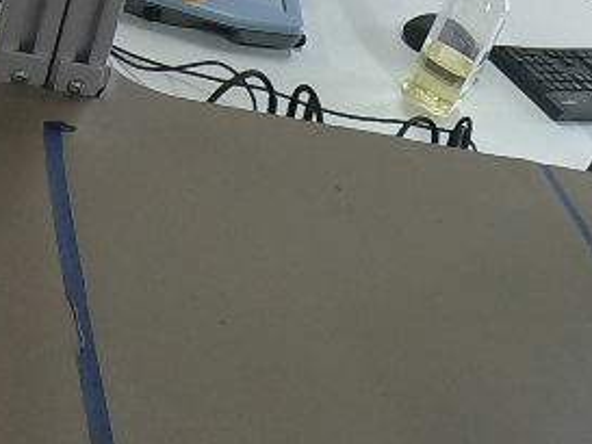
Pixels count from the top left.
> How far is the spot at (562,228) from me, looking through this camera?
about 76.0 centimetres
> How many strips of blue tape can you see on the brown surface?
There are two strips of blue tape on the brown surface.
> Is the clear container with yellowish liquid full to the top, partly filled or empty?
It is only partly filled.
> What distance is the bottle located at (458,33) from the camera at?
about 101.8 centimetres
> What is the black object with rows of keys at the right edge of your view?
It is a computer keyboard.
